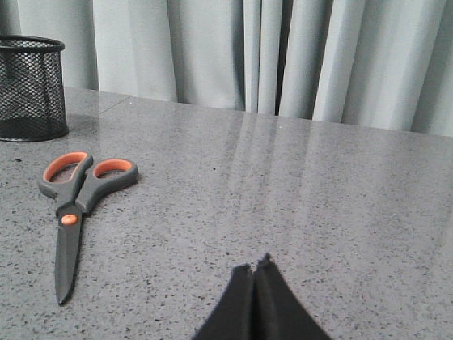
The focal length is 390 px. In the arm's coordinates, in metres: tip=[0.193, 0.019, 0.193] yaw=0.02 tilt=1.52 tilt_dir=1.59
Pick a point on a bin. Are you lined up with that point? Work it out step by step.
Bin: pixel (27, 87)
Where the gripper would land if it went straight down: below the image
Gap right in the image ≈ -0.231 m
Gap up in the image ≈ 0.327 m
Image right, in the arm's axes = (cos(yaw), sin(yaw)) = (cos(0.02), sin(0.02)) = (1.000, 0.020)
Image up, in the arm's axes = (-sin(yaw), cos(yaw)) = (-0.020, 1.000)
Move = gap right × image right + gap up × image up = -0.231 × (1.000, 0.020) + 0.327 × (-0.020, 1.000) = (-0.238, 0.322) m
New position = tip + move = (0.193, 0.019) + (-0.238, 0.322) = (-0.045, 0.341) m
Distance to move = √((-0.238)² + 0.322²) = 0.400 m
Lined up (within 0.02 m)? 0.400 ≥ 0.02, so no
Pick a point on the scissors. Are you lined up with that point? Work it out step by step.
Scissors: pixel (75, 212)
Where the gripper would land if it went straight down: below the image
Gap right in the image ≈ -0.127 m
Gap up in the image ≈ 0.169 m
Image right, in the arm's axes = (cos(yaw), sin(yaw)) = (cos(0.02), sin(0.02)) = (1.000, 0.020)
Image up, in the arm's axes = (-sin(yaw), cos(yaw)) = (-0.020, 1.000)
Move = gap right × image right + gap up × image up = -0.127 × (1.000, 0.020) + 0.169 × (-0.020, 1.000) = (-0.130, 0.166) m
New position = tip + move = (0.193, 0.019) + (-0.130, 0.166) = (0.063, 0.185) m
Distance to move = √((-0.130)² + 0.166²) = 0.211 m
Lined up (within 0.02 m)? 0.211 ≥ 0.02, so no
